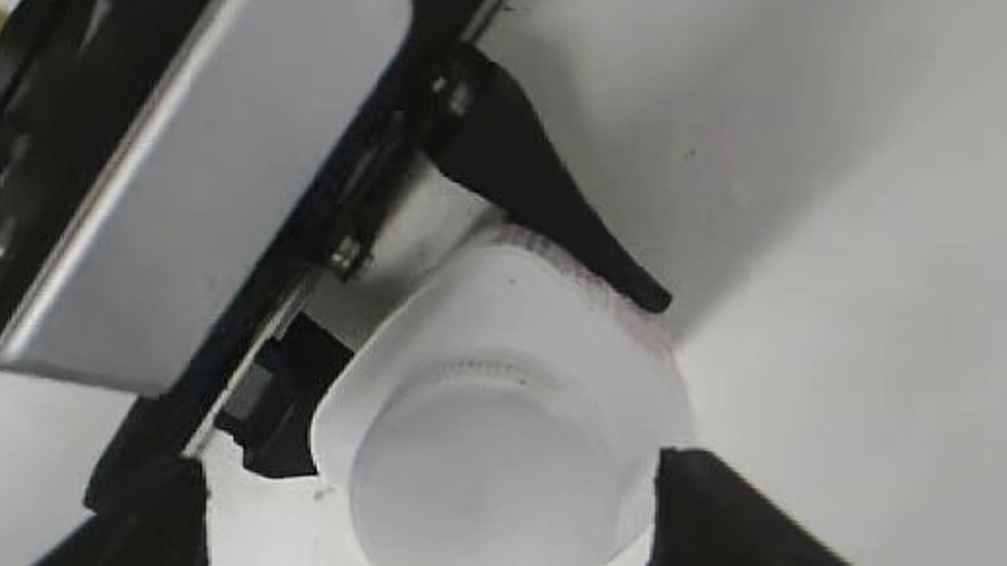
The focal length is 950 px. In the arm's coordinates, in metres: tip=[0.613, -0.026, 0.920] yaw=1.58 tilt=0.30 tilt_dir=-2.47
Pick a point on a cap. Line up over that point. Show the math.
Cap: at (488, 506)
Spot straight below the gripper: (450, 486)
Error right in the image ~ 0.006 m
Error up in the image ~ -0.003 m
Image right, in the arm's axes = (cos(yaw), sin(yaw)) = (cos(1.58), sin(1.58)) = (-0.009, 1.000)
Image up, in the arm's axes = (-sin(yaw), cos(yaw)) = (-1.000, -0.009)
Move = error right * image right + error up * image up = 0.006 * (-0.009, 1.000) + (-0.003) * (-1.000, -0.009) = (0.003, 0.006) m
New position = tip + move = (0.613, -0.026) + (0.003, 0.006) = (0.616, -0.020) m
Distance to move = sqrt(0.003**2 + 0.006**2) = 0.007 m
Lined up before moving (within 0.02 m)? 0.007 < 0.02, so yes
